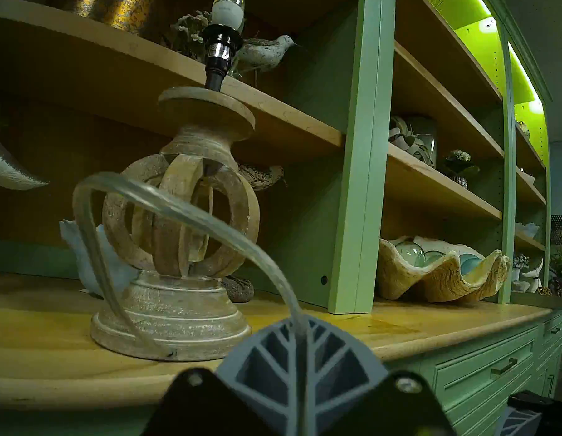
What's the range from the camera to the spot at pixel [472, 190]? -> 118.8 cm
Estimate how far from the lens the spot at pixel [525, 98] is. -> 172.4 cm
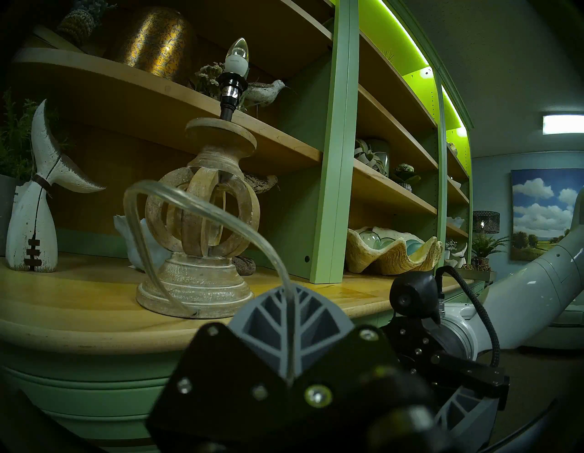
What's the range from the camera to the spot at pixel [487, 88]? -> 149.9 cm
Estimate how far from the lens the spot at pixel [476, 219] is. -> 257.3 cm
